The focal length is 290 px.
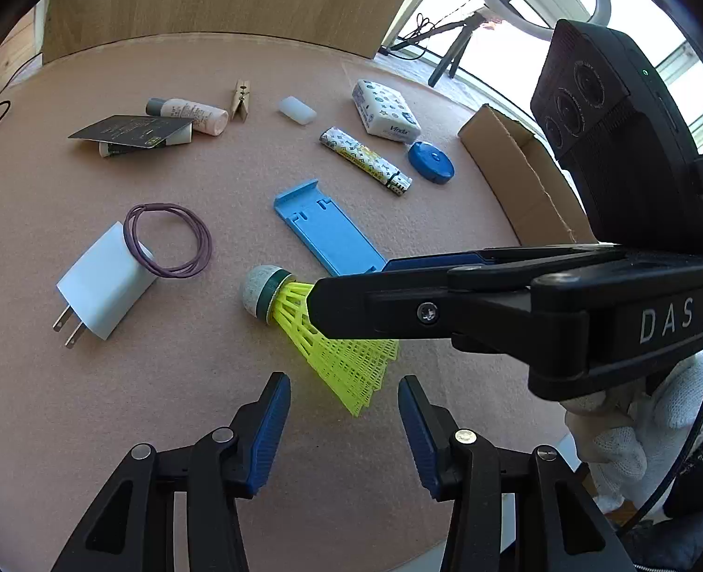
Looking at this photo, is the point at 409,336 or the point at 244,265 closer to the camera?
the point at 409,336

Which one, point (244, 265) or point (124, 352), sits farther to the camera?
point (244, 265)

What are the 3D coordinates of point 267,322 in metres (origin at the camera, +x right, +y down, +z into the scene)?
(-0.040, 0.017, 0.132)

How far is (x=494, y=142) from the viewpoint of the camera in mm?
288

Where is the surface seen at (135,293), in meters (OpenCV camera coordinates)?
(-0.105, 0.002, 0.111)

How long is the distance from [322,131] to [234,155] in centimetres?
8.5

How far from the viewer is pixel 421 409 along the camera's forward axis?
8.9 centimetres

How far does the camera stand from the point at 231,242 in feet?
0.50

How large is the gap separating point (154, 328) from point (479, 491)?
14.6 centimetres

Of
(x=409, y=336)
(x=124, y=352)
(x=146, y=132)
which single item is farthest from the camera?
(x=146, y=132)

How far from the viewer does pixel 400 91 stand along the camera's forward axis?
332 millimetres

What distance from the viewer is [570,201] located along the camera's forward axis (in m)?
0.34

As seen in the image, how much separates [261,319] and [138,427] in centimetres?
8.3

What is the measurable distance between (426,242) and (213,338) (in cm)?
16.4

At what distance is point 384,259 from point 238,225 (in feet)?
0.31

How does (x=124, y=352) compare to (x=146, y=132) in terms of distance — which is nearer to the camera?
(x=124, y=352)

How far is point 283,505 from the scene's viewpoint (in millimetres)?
108

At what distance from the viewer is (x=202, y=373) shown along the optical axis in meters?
0.12

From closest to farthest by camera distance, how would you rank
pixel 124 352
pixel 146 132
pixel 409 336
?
pixel 409 336, pixel 124 352, pixel 146 132

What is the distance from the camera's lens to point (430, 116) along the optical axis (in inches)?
13.07

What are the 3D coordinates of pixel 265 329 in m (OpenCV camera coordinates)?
(-0.044, 0.022, 0.141)

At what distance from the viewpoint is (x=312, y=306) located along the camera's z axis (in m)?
0.09

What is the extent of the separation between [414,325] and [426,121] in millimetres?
342
